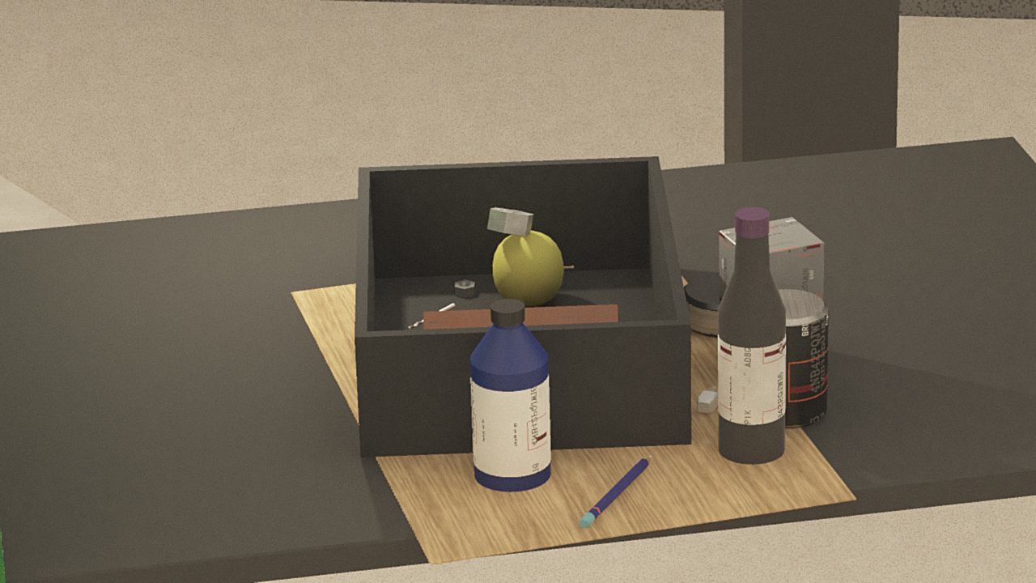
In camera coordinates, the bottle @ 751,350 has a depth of 2.97 m.
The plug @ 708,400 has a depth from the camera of 3.11 m.
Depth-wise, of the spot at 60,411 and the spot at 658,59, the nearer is the spot at 60,411.
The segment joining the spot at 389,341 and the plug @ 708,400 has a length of 0.31 m.
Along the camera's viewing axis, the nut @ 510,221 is 3.28 m out.
